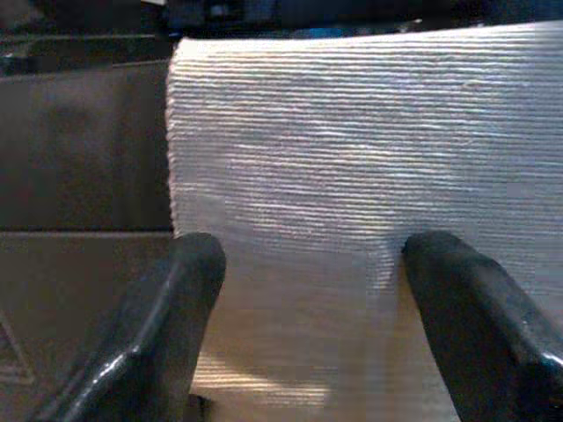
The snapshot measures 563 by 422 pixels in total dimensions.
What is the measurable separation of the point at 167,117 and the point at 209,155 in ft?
0.054

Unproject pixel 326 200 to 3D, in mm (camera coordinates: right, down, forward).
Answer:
(11, -3, 96)

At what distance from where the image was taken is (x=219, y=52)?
95 millimetres

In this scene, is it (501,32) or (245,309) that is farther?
(245,309)

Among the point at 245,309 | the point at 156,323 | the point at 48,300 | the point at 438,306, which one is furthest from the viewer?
the point at 48,300

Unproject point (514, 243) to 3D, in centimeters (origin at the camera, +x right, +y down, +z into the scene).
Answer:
(6.2, 0.8, 9.6)

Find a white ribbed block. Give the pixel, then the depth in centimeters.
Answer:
[370,175], 9.4 centimeters

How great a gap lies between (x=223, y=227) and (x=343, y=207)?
1.36 inches

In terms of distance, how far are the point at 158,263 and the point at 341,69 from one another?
0.066m

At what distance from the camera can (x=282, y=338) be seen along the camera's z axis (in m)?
0.111

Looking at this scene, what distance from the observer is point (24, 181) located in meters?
0.125

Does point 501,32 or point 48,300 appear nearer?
point 501,32

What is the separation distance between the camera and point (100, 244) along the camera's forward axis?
5.00 inches

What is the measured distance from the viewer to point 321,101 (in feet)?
0.306

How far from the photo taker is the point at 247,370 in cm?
11.5

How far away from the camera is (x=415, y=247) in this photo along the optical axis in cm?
9.3

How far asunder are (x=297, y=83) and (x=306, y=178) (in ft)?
0.082

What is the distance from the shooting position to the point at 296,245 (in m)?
0.101
